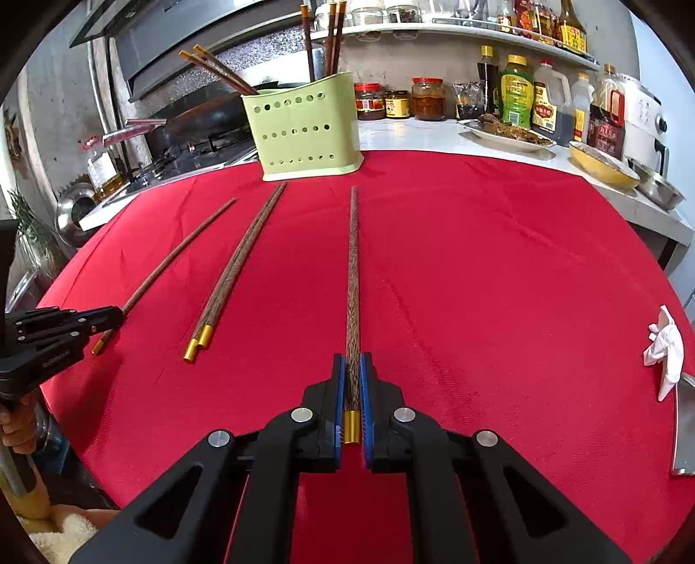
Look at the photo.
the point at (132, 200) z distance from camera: 50.0cm
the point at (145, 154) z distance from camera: 90.2cm
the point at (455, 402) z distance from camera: 11.4cm
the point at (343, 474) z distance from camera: 9.8cm
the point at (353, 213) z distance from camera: 23.7cm
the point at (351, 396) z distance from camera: 11.6cm
